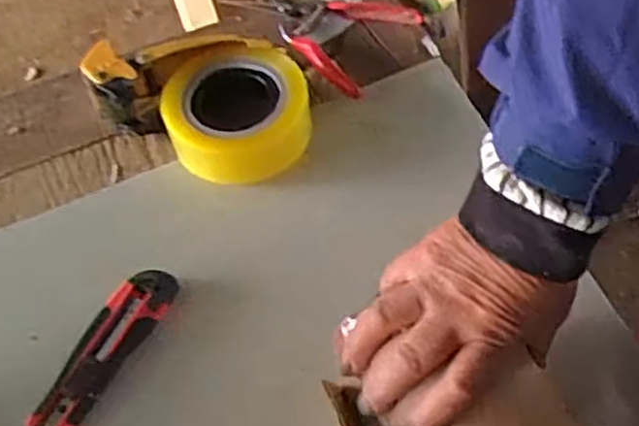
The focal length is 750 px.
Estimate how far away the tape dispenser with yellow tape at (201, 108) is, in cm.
62.8
